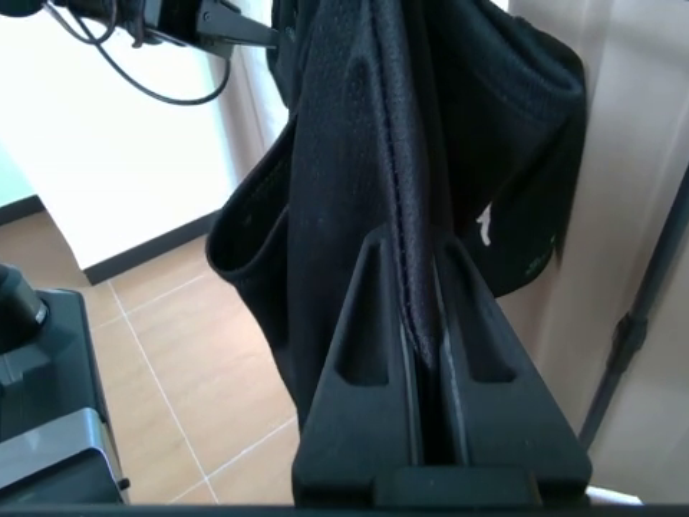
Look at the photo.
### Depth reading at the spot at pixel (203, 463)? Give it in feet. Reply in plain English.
It's about 4.4 ft away.

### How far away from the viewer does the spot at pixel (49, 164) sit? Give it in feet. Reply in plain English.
5.7 ft or so.

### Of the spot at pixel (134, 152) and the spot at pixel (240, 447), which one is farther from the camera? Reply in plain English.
The spot at pixel (134, 152) is the farther one.

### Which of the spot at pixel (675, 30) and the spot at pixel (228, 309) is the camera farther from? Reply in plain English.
The spot at pixel (228, 309), by depth.

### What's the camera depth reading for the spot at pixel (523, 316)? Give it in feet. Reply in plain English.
Somewhere near 3.6 ft.

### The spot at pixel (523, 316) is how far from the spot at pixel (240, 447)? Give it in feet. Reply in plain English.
I get 2.9 ft.

